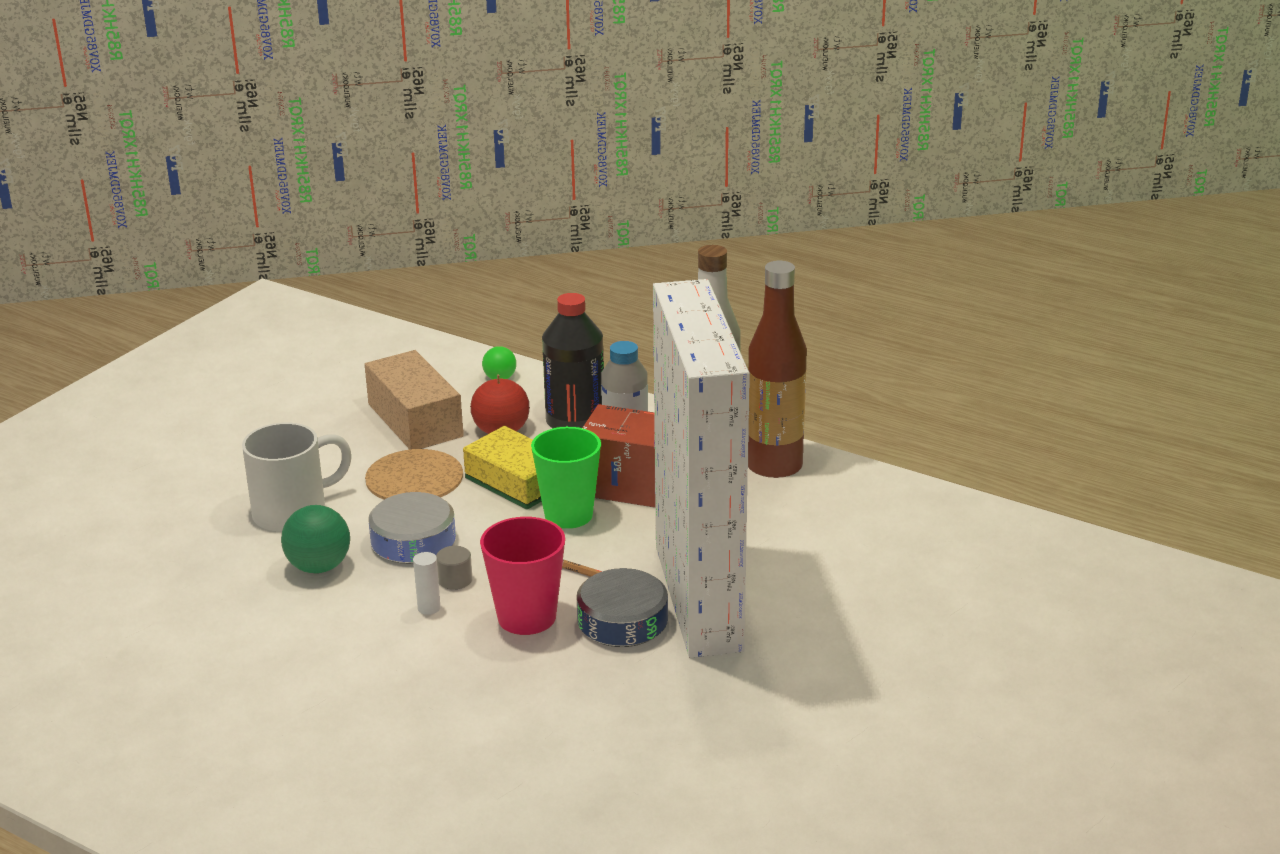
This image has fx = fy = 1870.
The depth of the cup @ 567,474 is one hundred eighty-five centimetres.
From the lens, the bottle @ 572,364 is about two hundred one centimetres away.
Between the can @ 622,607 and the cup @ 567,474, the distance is nineteen centimetres.
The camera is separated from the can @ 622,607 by one hundred seventy-one centimetres.
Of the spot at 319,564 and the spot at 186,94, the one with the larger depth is the spot at 186,94.
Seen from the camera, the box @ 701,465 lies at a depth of one hundred sixty centimetres.
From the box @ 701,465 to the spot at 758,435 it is thirty-six centimetres.
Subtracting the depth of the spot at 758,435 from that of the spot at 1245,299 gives two hundred thirty-five centimetres.
